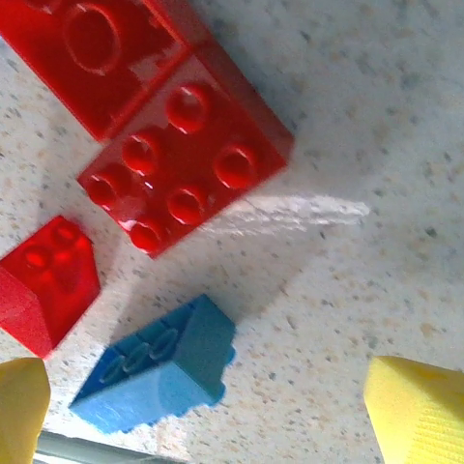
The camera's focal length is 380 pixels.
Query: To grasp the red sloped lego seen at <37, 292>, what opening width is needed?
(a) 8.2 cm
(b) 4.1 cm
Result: b
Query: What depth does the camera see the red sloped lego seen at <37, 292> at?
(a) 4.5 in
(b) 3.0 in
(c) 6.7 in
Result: a
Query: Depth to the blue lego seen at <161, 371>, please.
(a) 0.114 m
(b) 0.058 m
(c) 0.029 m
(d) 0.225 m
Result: a
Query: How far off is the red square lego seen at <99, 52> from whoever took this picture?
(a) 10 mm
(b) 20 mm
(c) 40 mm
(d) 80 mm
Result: d
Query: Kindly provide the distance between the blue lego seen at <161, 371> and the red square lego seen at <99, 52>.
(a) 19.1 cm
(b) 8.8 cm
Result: b
